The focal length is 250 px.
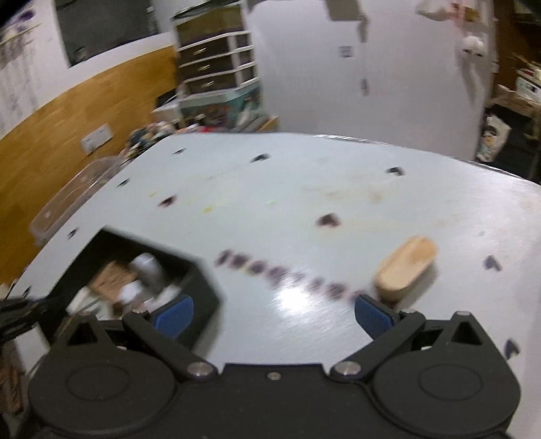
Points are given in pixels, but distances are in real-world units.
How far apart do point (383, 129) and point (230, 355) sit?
115.8 centimetres

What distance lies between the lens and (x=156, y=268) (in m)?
0.25

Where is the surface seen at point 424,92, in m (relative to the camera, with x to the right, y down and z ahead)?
(0.640, -0.613, 0.821)

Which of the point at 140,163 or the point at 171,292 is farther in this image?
the point at 140,163

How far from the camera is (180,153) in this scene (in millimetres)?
574

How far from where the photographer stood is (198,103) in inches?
41.28

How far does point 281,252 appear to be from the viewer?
302mm

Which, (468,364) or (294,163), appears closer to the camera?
(468,364)

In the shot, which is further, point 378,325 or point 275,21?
point 275,21

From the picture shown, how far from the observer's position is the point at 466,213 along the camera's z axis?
289 millimetres

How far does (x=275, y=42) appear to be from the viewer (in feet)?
3.13

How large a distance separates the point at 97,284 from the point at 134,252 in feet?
0.27

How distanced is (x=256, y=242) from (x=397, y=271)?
17.4cm

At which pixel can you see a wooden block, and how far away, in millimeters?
(406, 268), 226 millimeters

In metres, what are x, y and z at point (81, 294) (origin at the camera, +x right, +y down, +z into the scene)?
(-0.261, 0.082, 0.257)

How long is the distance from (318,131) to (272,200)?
98.7 cm

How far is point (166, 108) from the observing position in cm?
111.6

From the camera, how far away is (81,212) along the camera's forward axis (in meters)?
0.48
